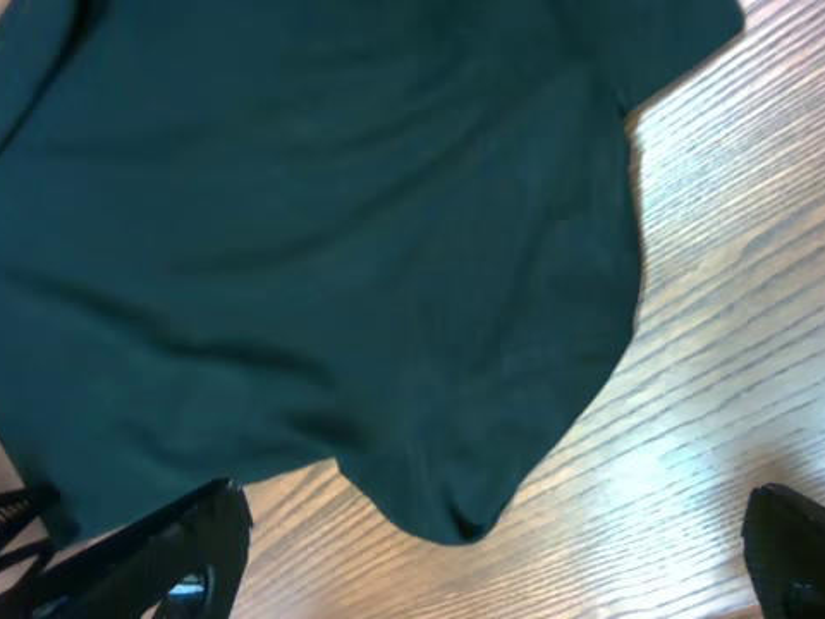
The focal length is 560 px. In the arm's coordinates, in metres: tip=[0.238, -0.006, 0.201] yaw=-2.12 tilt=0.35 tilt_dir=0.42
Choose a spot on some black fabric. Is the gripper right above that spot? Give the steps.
Black fabric: at (296, 258)
Spot straight below the gripper: (612, 284)
Gap right in the image ≈ -0.195 m
Gap up in the image ≈ 0.004 m
Image right, in the arm's axes = (cos(yaw), sin(yaw)) = (cos(-2.12), sin(-2.12)) = (-0.522, -0.853)
Image up, in the arm's axes = (-sin(yaw), cos(yaw)) = (0.853, -0.522)
Move = gap right × image right + gap up × image up = -0.195 × (-0.522, -0.853) + 0.004 × (0.853, -0.522) = (0.105, 0.164) m
Target = tip + move = (0.238, -0.006) + (0.105, 0.164) = (0.343, 0.158) m
Length of the move = √(0.105² + 0.164²) = 0.195 m
Lined up (within 0.02 m)? 0.195 ≥ 0.02, so no
